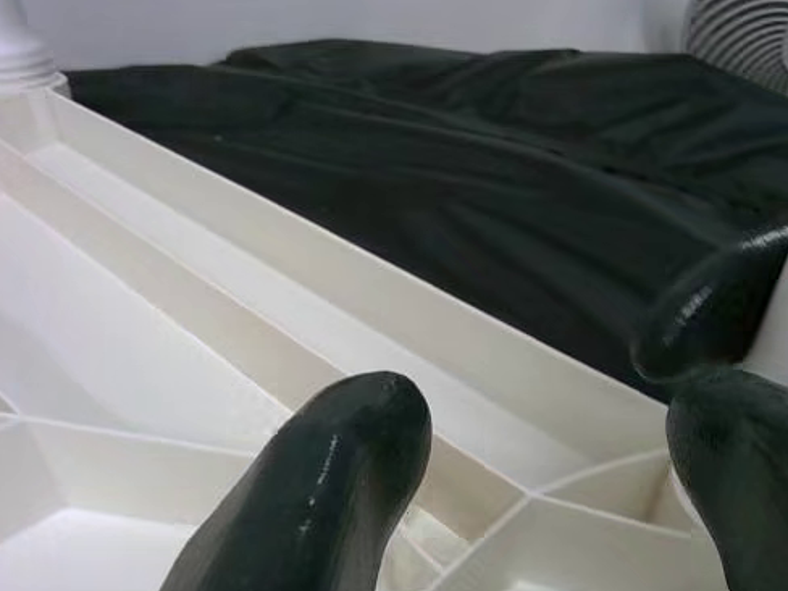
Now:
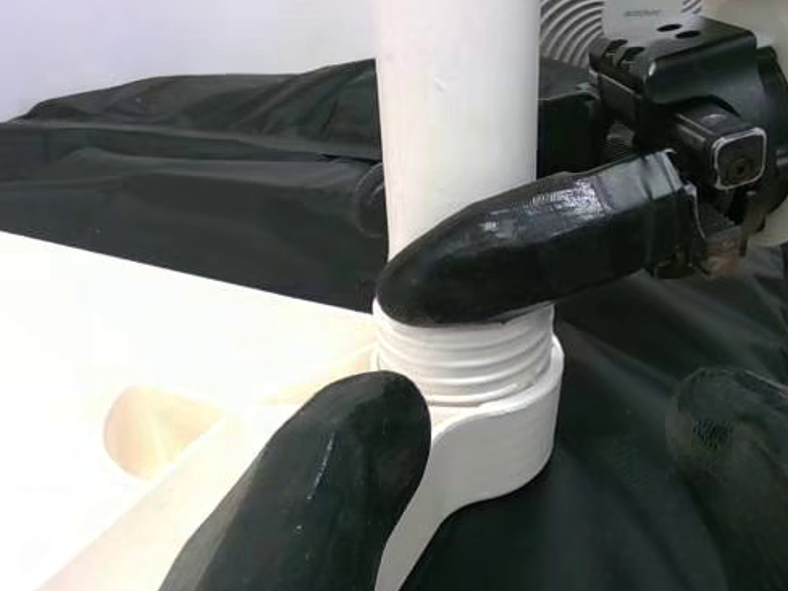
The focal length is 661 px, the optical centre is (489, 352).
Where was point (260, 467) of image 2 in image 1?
on the gripper
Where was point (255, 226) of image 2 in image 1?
[453, 203]
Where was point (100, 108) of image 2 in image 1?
[292, 65]
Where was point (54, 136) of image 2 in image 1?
[253, 87]
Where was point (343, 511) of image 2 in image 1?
on the gripper
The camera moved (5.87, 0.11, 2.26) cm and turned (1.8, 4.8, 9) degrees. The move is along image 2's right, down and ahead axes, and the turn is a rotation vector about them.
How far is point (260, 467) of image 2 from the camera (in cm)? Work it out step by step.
Same point in image 1: it moves with the camera, so can't triangulate
Depth ~ 7.0 cm
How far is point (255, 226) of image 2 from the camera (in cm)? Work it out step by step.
Same point in image 1: (453, 203)
Lens distortion: small
With the camera's turn undone = (453, 203) rotated by (-1.8, -4.8, -9) degrees = (376, 235)
Shift in x = 376 - 255 = 121 px
Pixels from centre = 376 - 489 = -113 px
Depth = (focal length * move right - pixels from centre * move ahead) / shift = (661 * 5.87 - (-113) * 2.26) / 121 = (3880.07 - (-255.38)) / 121 = 4135.45 / 121 = 34.2 cm
